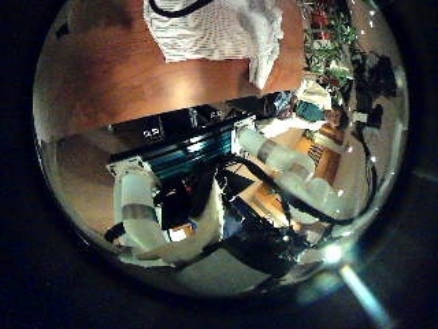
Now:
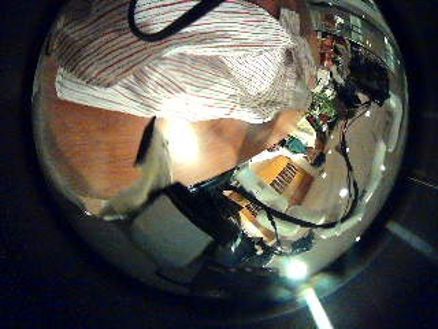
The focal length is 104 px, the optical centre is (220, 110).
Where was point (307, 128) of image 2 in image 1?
[319, 90]
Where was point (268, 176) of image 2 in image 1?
hidden
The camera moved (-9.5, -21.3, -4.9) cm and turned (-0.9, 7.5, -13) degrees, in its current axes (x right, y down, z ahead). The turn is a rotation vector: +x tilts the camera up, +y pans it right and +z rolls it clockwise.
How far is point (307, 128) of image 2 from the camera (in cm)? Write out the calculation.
Same point in image 1: (319, 90)
Lens distortion: too large to triangulate
Estimated depth ≈ 99.0 cm
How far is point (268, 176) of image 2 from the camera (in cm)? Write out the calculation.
Same point in image 1: hidden, so can't triangulate
Estimated depth ≈ 425.2 cm
